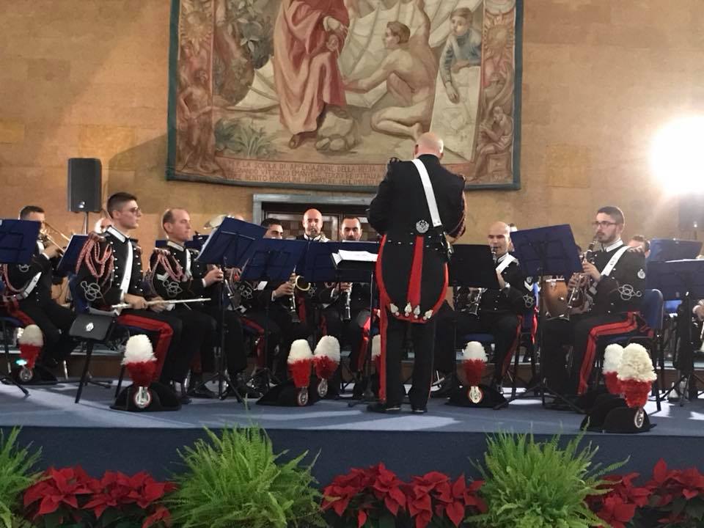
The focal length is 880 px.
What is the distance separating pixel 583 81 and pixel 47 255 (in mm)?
7563

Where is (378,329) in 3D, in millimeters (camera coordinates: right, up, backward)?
(202, -496, -6637)

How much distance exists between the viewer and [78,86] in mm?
11023

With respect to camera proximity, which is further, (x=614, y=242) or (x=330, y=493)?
(x=614, y=242)

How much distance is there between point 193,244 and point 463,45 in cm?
617

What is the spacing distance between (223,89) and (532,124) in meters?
4.08

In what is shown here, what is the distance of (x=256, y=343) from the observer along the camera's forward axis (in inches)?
281

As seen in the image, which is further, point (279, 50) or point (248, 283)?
point (279, 50)

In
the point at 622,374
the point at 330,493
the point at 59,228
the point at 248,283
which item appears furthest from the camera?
the point at 59,228

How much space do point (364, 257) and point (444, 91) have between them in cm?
658

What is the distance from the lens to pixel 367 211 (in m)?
5.25

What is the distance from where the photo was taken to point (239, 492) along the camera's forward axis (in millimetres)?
3609

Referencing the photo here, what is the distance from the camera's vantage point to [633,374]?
4.54 metres

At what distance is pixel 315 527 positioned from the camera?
387 cm

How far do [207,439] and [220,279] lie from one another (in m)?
1.80

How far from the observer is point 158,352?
18.0ft

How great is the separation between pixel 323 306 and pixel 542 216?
17.3 feet

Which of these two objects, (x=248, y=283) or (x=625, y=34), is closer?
(x=248, y=283)

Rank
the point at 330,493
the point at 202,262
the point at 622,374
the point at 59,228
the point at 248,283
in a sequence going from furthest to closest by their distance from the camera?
the point at 59,228 > the point at 248,283 > the point at 202,262 > the point at 622,374 > the point at 330,493

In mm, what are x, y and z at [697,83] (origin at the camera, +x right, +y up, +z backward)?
(4627, 2424, -11789)

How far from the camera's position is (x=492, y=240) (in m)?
6.91

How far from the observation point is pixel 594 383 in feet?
21.2

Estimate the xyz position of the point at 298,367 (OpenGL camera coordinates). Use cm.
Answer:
(-33, -64, -546)
